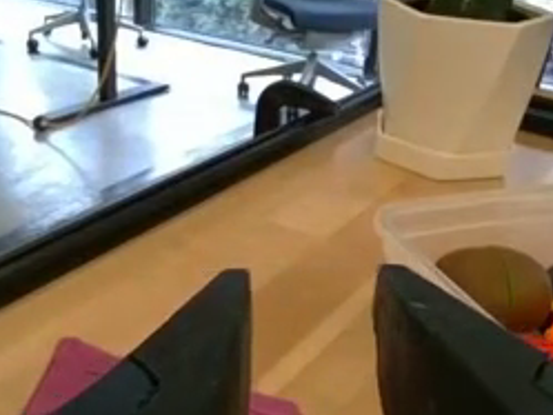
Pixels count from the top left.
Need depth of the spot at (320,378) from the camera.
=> About 34 cm
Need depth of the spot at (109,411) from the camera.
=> About 6 cm
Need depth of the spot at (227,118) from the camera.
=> About 290 cm
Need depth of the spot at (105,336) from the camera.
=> About 35 cm
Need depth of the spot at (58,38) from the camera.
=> About 361 cm
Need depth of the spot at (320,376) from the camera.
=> About 34 cm
